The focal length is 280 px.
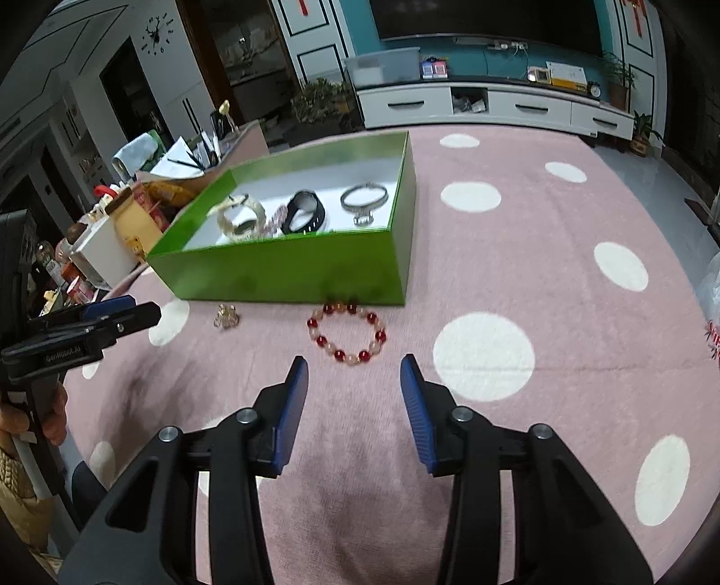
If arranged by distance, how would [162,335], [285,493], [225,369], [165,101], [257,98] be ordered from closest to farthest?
[285,493] < [225,369] < [162,335] < [165,101] < [257,98]

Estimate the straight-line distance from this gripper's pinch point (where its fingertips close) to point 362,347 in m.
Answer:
0.072

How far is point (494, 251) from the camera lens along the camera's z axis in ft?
0.756

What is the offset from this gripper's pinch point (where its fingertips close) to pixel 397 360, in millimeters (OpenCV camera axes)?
(27, 11, 57)

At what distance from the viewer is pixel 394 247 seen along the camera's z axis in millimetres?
172

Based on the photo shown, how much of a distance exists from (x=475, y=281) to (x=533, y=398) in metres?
0.106

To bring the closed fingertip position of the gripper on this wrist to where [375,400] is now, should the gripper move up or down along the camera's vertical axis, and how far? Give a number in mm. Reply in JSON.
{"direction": "down", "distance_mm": 34}

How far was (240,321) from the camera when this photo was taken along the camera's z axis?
24.7cm

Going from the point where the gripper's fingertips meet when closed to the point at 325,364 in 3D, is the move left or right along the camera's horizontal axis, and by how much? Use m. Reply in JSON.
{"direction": "left", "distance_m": 0.024}

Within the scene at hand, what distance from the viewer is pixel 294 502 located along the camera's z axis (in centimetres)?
13.3

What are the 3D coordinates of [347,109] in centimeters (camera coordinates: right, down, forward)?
(-6.4, -130.3, 166.6)

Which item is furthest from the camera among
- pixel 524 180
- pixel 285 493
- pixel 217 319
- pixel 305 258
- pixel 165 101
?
pixel 165 101

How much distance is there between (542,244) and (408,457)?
222 mm

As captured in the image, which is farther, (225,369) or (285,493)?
(225,369)

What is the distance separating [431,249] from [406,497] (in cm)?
20.6

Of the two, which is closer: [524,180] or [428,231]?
[428,231]

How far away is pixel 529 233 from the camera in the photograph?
0.770 feet

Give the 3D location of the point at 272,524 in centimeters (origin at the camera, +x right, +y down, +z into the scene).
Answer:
(-5.3, 14.7, 12.4)

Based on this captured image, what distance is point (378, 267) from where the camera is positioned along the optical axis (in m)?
0.187

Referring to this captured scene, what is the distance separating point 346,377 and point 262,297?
114 millimetres

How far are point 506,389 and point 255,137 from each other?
24.66 inches

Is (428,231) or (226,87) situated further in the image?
(226,87)

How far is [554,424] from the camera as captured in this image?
12.5 centimetres

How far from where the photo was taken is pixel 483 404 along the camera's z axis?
15.0cm

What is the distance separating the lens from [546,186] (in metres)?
0.281

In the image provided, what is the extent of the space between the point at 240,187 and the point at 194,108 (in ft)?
8.859

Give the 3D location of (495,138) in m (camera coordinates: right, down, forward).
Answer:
(0.254, -0.281, 0.402)
